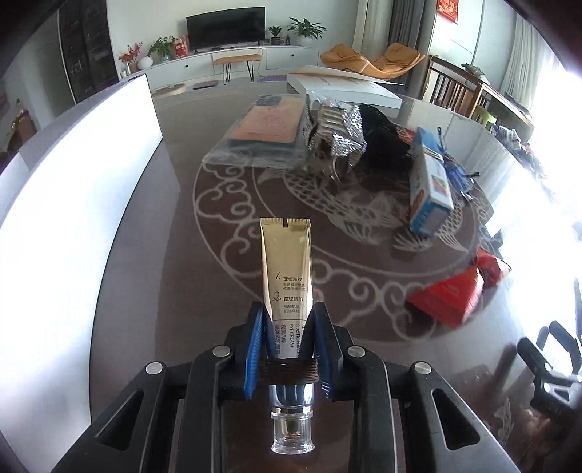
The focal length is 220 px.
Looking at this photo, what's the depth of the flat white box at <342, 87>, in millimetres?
306
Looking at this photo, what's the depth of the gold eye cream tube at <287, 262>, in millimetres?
113
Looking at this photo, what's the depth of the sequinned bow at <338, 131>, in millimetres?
150
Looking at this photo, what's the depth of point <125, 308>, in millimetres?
121
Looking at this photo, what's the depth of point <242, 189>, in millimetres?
179
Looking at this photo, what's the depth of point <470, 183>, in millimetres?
210
